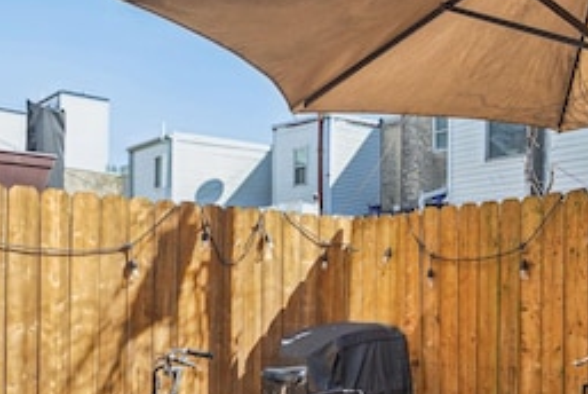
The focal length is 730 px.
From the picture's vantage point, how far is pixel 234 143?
1664 centimetres

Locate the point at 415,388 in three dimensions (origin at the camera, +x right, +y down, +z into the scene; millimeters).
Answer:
(815, 1281, 4743)

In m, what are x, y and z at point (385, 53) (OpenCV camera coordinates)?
(0.38, -0.56, 3.00)

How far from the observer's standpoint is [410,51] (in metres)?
3.03

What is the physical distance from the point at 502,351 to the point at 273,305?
5.31 ft

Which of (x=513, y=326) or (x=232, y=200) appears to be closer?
(x=513, y=326)

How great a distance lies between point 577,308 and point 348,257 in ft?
6.44

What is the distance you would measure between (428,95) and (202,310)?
217 centimetres

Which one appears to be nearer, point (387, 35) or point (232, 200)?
point (387, 35)

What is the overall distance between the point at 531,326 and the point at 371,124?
10154 millimetres

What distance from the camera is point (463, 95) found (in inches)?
132

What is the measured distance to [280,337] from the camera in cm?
503

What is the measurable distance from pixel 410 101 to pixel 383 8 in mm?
807

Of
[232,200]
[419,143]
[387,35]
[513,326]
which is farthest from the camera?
[232,200]

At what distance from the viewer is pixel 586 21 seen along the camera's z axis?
2967 millimetres

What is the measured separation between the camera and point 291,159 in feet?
50.2

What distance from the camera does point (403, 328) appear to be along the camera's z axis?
493 centimetres

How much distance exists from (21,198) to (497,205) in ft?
8.67

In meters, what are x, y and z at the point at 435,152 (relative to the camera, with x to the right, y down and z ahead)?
(2.26, -0.70, 11.50)

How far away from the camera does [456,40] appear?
3018 mm

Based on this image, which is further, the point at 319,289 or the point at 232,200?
the point at 232,200

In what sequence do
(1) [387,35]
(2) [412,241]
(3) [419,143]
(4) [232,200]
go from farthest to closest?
(4) [232,200] > (3) [419,143] > (2) [412,241] > (1) [387,35]

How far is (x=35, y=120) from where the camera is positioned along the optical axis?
7.28 m
